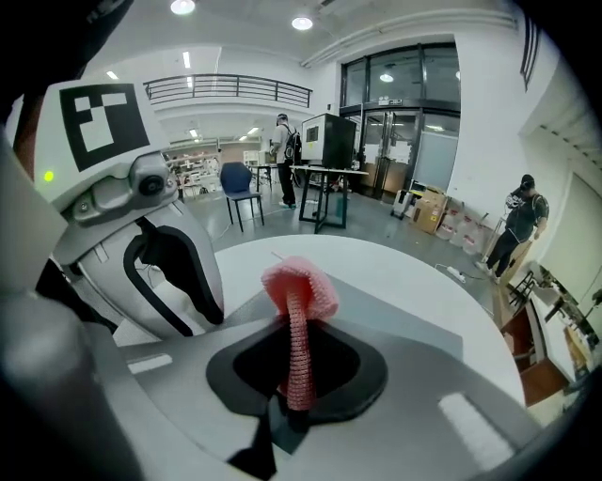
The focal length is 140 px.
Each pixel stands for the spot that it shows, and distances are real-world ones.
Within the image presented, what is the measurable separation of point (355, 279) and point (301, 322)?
12.7 centimetres

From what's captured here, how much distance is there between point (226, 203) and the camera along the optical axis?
109.58 inches

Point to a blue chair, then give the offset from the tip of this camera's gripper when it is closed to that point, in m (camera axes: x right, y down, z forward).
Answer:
(240, 184), offset (-0.829, -0.877, 1.698)

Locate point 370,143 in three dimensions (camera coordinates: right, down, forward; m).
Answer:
(1.969, -2.853, 3.295)

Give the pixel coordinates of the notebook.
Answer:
(413, 328)

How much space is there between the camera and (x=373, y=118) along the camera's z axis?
2.898 metres

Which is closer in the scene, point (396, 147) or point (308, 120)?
point (308, 120)

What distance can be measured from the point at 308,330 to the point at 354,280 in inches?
4.78

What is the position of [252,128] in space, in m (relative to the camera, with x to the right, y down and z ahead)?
(-1.913, -4.621, 4.591)

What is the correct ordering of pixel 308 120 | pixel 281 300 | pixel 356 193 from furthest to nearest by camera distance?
1. pixel 356 193
2. pixel 308 120
3. pixel 281 300

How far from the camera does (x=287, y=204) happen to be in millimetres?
2546

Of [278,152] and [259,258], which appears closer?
[259,258]

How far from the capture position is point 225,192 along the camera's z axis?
171.4cm

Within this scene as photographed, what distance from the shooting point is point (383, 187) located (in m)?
3.440

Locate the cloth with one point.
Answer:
(299, 283)

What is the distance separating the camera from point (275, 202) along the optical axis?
2.829 metres

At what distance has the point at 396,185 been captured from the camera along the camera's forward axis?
3130mm

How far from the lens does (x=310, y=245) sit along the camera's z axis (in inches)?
9.45

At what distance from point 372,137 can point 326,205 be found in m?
3.047

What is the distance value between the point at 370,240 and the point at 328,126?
134.6 cm
